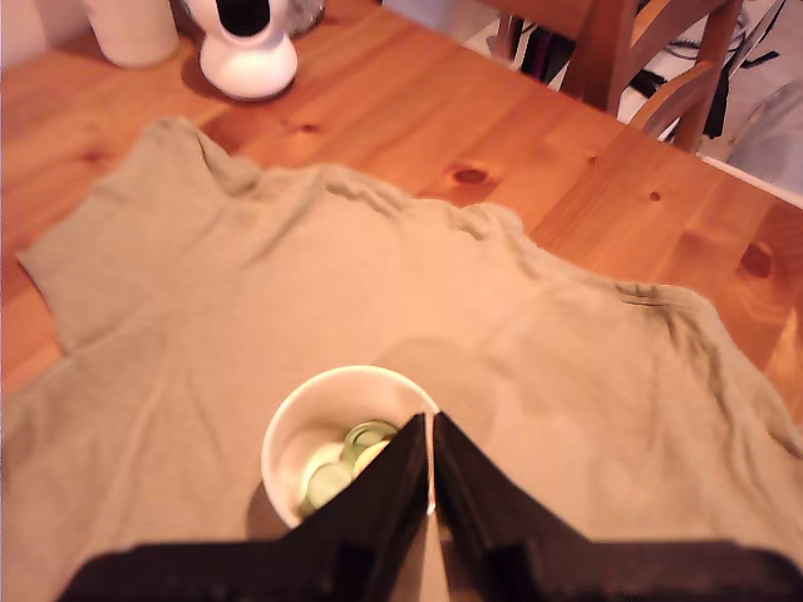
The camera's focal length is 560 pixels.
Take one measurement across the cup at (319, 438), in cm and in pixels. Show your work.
Real size ~ 7.6 cm
Edges: (264, 483), (399, 374)
Size in the image = sqrt((399 - 264)**2 + (483 - 374)**2) = 174 px
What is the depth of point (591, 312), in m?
0.385
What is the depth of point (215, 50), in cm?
46.6
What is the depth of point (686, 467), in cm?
32.9
